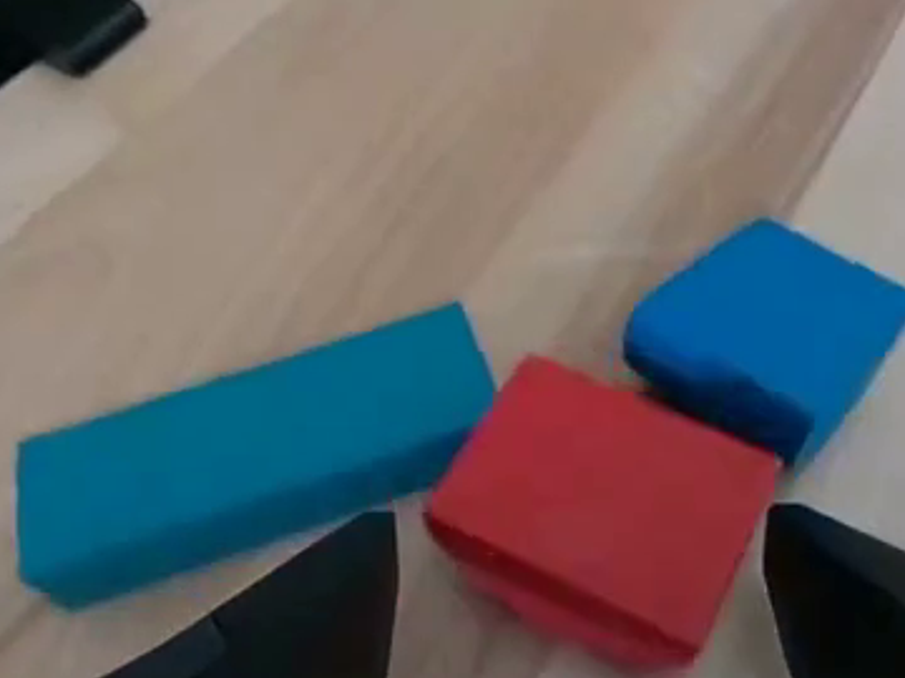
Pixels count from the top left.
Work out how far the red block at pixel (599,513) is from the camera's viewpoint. 10.3cm.
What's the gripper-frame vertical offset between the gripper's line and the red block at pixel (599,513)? Up: 0.7cm.
